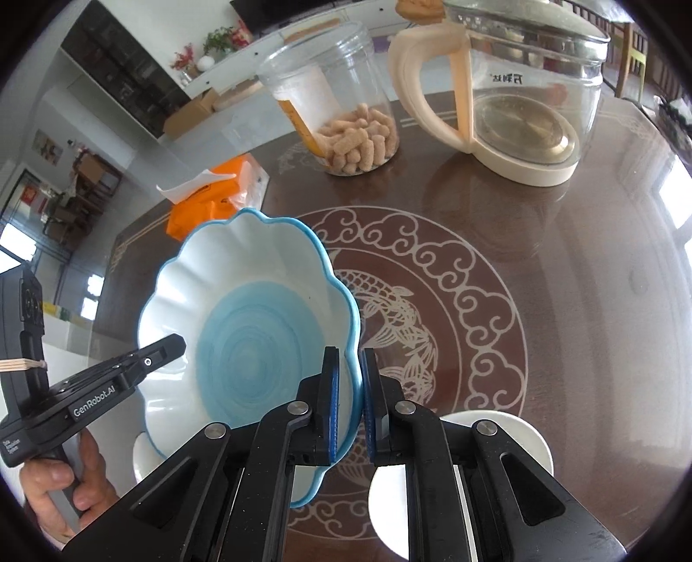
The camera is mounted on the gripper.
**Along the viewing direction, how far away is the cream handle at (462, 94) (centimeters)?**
17.7 centimeters.

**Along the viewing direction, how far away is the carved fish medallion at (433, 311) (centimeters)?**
20.5 centimeters.

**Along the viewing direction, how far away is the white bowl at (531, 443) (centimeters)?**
10.1 centimeters.

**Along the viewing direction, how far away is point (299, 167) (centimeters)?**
32.8 centimeters.

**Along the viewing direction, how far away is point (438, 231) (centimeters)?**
22.8 centimeters.

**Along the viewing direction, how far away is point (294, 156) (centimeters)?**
34.1 centimeters.

